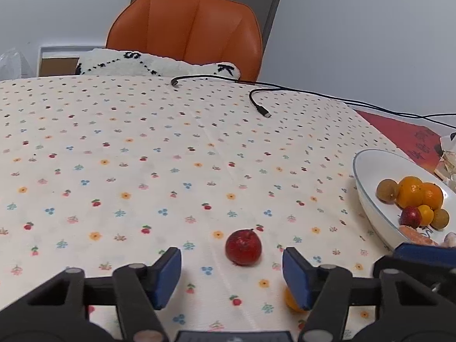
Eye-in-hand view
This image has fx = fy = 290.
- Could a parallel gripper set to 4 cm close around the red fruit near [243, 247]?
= yes
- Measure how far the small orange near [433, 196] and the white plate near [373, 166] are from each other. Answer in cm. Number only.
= 8.9
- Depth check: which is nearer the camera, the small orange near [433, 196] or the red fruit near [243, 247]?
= red fruit
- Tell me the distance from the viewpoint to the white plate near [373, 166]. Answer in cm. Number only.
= 32.0
